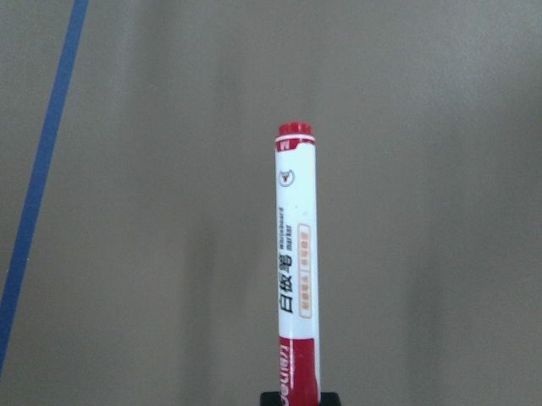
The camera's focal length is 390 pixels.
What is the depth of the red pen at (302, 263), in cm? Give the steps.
Actual span ≈ 1.4 cm
Endpoints: (277, 264), (317, 263)
Span in pixels = √((317 - 277)² + (264 - 263)²) = 40 px
Depth = focal length × actual span / span in pixels = 390 × 1.4 / 40 = 13.7 cm
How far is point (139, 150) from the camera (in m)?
0.246
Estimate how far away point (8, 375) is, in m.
0.233
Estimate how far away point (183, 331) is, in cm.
23.4
